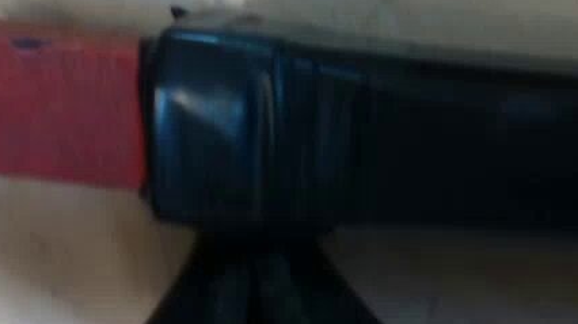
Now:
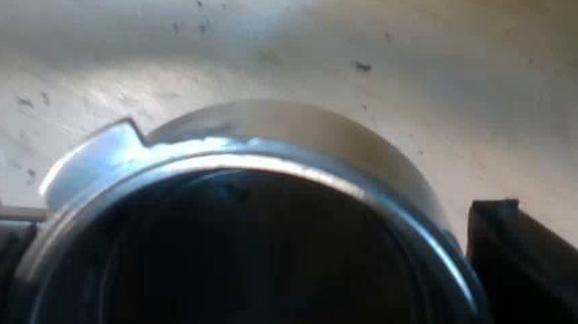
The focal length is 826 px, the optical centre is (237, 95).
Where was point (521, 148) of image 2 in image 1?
out of view
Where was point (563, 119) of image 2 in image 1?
out of view
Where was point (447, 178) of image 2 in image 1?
out of view
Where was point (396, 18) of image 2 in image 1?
out of view
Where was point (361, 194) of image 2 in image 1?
moved
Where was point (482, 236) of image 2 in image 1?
on the gripper
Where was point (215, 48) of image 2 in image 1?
out of view
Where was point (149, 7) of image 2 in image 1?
out of view
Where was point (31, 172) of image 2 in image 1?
out of view
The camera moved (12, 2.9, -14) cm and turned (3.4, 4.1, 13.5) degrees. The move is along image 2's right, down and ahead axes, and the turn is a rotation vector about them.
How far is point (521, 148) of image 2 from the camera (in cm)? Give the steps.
Match in image 1: out of view, so can't triangulate
Depth ≈ 22.8 cm
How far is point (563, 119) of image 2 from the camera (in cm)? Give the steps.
Match in image 1: out of view, so can't triangulate
Depth ≈ 22.5 cm
